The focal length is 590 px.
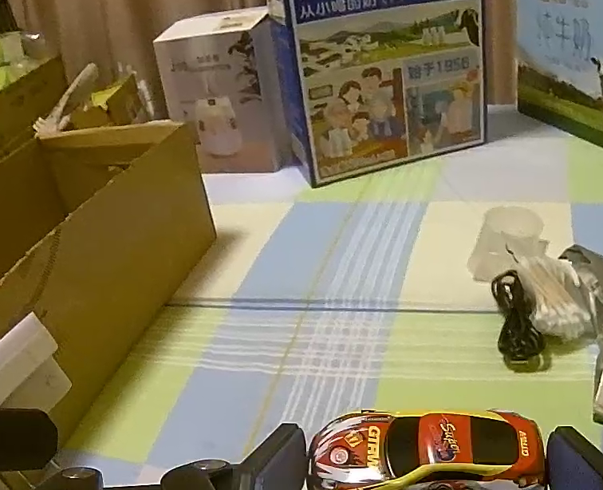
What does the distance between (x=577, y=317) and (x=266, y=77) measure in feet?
1.443

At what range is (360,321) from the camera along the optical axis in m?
0.465

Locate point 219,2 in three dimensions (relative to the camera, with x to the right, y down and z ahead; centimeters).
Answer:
(-27.6, -73.9, 172.8)

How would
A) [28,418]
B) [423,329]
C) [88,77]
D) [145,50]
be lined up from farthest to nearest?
[145,50] > [88,77] > [423,329] > [28,418]

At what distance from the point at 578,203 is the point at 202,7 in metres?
1.490

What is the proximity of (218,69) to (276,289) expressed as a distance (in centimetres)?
29.1

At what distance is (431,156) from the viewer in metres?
0.689

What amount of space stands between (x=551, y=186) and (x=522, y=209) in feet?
0.316

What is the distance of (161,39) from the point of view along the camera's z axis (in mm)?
677

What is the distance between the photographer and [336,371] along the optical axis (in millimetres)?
422

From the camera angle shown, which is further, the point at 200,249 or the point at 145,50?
the point at 145,50

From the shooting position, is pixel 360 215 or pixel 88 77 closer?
pixel 360 215

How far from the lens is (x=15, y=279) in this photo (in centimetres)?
36.1

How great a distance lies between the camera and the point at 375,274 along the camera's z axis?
1.690ft

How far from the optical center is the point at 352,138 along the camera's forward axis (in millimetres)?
652

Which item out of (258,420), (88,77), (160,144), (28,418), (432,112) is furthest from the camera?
(88,77)

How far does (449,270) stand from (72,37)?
182.5 cm

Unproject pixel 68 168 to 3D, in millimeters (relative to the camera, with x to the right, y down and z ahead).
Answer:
(-262, -87, 630)

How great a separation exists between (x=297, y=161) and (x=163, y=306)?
0.851ft

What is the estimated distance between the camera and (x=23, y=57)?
1508 millimetres

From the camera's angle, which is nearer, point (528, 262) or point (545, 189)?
point (528, 262)

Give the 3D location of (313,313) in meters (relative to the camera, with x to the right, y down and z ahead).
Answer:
(0.009, 0.055, 0.484)

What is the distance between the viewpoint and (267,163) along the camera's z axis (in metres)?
0.720
